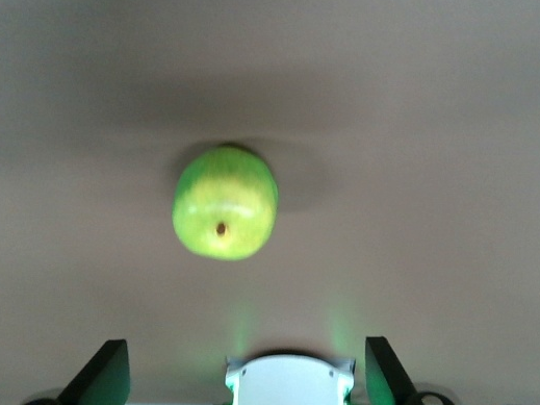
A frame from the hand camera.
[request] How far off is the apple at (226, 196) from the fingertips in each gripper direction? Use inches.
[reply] left by 0.8 inches, up by 1.9 inches, forward by 4.4 inches
